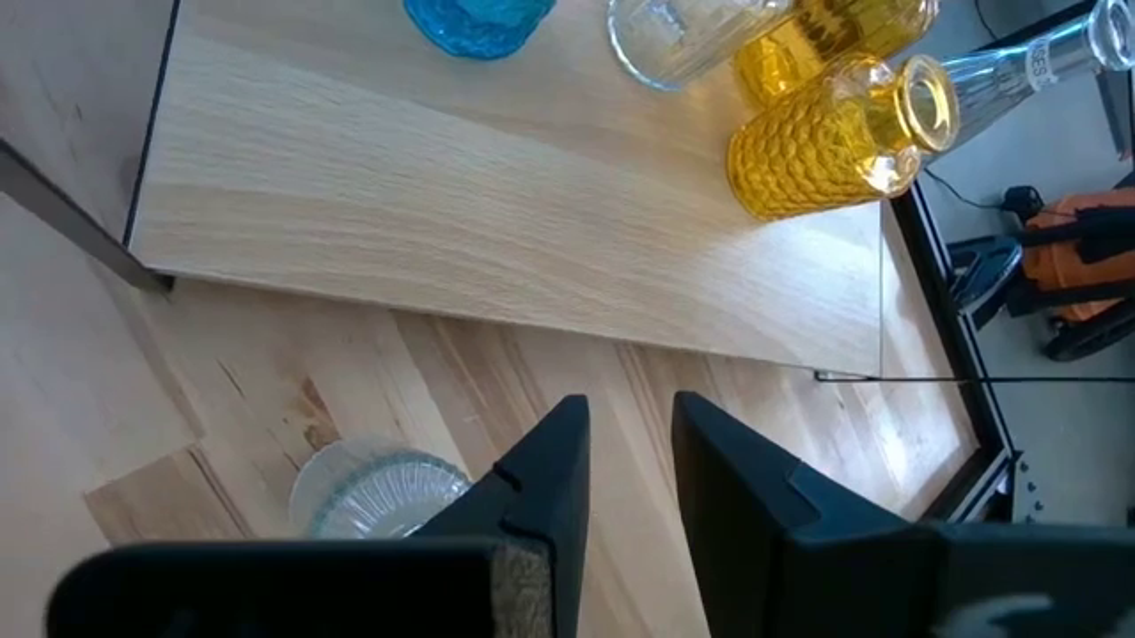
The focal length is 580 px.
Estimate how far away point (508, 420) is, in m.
0.30
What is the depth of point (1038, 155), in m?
2.43
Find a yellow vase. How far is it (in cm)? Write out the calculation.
Location: (825, 153)
Opposite edges: (809, 85), (881, 197)
Apparent span = √((881 − 809)² + (197 − 85)²) = 133 px
True span ≈ 6.3 cm
Depth = focal length × true span ÷ apparent span = 580 × 6.3 ÷ 133 = 27.5 cm
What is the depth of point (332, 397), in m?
0.26
